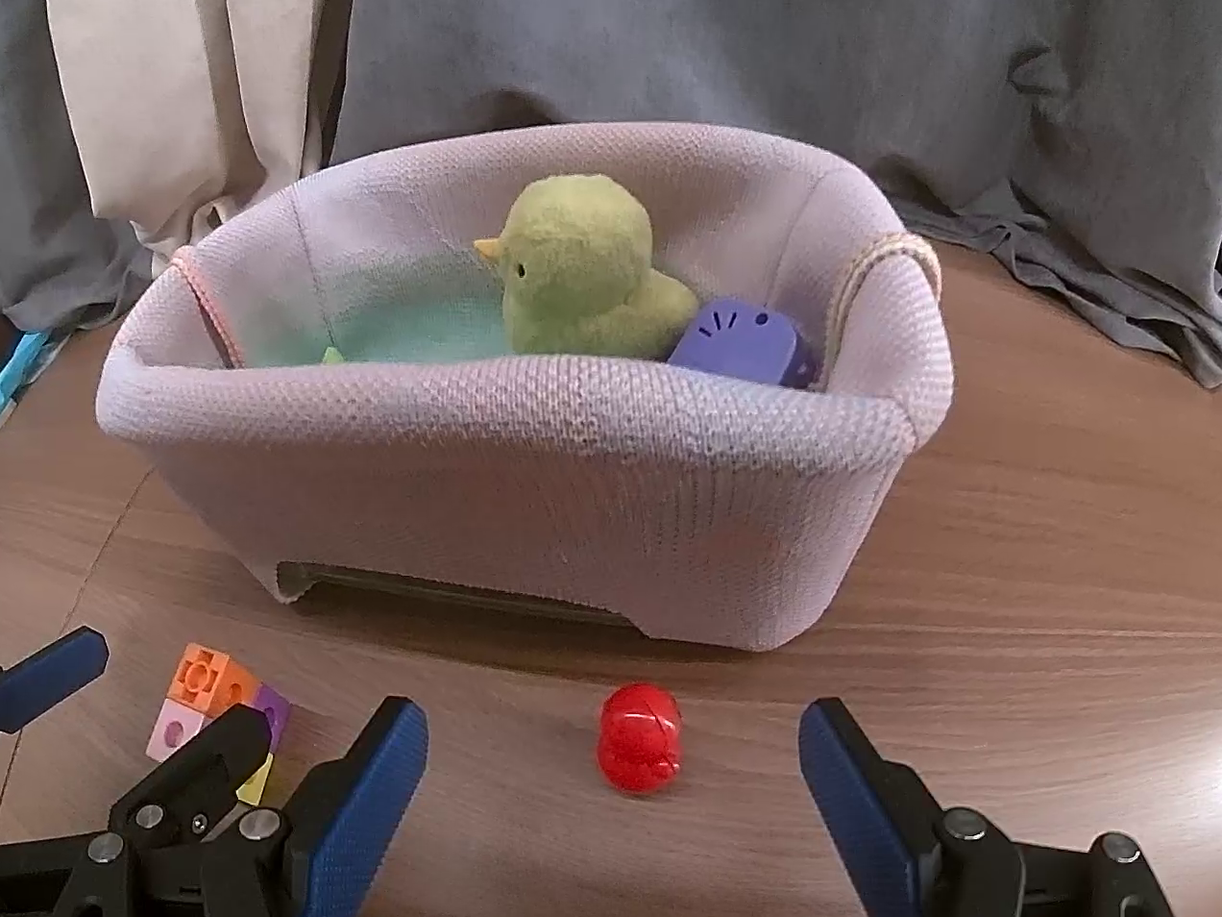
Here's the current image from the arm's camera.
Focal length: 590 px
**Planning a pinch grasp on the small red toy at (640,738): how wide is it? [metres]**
0.021 m

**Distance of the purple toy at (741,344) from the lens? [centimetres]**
16.2 cm

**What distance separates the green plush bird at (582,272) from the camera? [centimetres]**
15.2 cm

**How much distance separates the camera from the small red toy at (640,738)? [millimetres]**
139 mm

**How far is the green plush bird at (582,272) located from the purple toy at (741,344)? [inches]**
2.0 in

